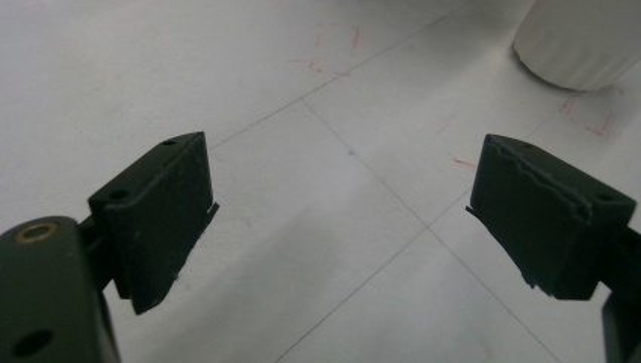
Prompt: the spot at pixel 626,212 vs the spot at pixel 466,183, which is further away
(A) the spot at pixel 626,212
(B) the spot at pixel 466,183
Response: B

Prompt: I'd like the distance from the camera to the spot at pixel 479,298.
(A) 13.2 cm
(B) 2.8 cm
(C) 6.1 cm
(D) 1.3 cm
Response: A

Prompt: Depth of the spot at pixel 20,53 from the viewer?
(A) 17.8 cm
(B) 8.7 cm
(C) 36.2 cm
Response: A

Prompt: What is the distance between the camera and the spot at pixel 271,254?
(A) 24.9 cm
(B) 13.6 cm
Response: B

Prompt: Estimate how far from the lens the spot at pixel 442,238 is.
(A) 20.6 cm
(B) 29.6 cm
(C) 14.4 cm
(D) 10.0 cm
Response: C

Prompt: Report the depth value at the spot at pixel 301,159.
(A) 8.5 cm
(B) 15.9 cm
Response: B

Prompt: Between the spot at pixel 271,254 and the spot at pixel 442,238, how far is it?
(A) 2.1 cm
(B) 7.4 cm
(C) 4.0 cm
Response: B

